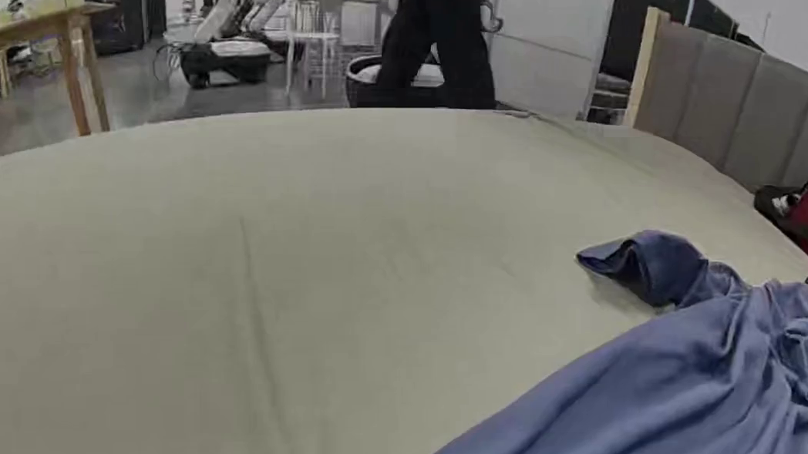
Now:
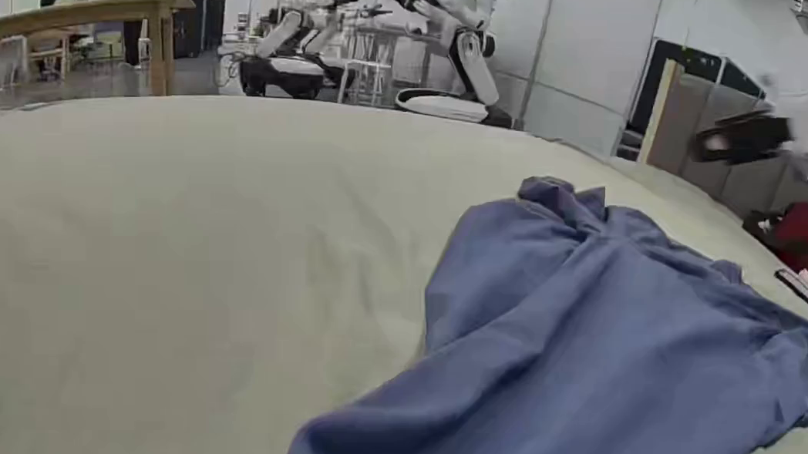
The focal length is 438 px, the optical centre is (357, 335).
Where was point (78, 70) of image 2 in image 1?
[20, 83]
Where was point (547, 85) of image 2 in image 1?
[508, 36]
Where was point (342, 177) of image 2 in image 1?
[228, 308]
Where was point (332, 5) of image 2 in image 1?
out of view
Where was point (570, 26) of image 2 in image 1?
out of view
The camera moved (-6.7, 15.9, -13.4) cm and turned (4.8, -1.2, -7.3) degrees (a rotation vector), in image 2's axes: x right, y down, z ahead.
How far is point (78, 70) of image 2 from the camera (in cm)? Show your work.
Match in image 1: (20, 83)
Lens distortion: too large to triangulate
Depth by eye ≈ 460.5 cm
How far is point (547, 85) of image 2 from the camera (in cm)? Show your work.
Match in image 1: (508, 36)
Lens distortion: too large to triangulate
Depth by eye ≈ 282.1 cm
